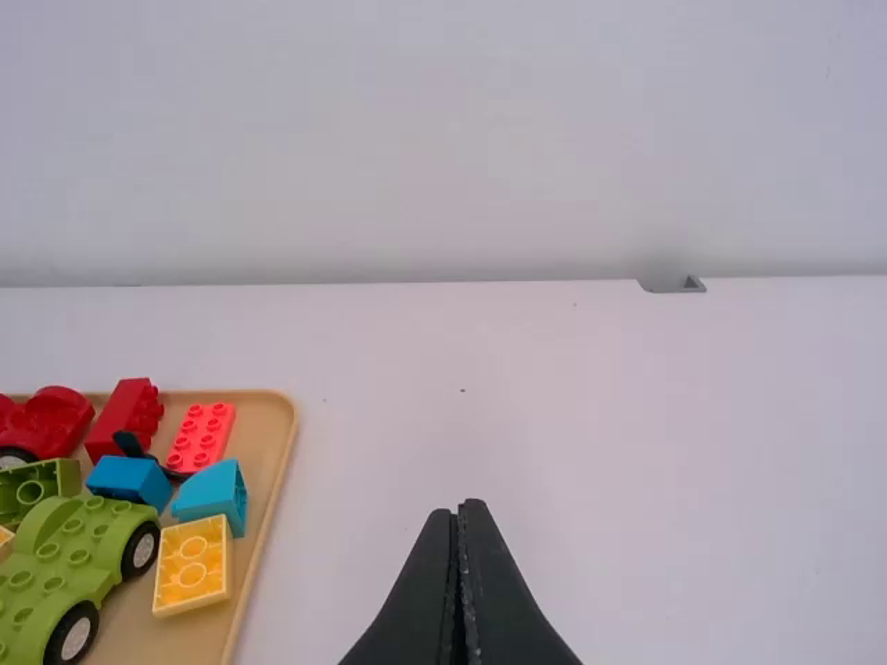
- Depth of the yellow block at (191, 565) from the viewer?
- 26.7 centimetres
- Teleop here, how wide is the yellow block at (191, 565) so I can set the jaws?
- 3.7 centimetres
